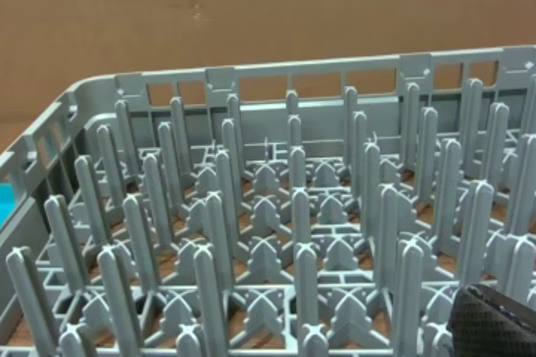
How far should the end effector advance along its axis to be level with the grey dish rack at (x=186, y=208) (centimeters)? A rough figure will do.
The remaining forward travel before the fingers are even with the grey dish rack at (x=186, y=208) is 28 cm.
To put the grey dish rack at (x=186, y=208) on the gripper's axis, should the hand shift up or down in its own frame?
In gripper coordinates, pointing straight at the grey dish rack at (x=186, y=208) requires the gripper to move down.
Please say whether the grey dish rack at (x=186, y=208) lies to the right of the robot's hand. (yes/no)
No.
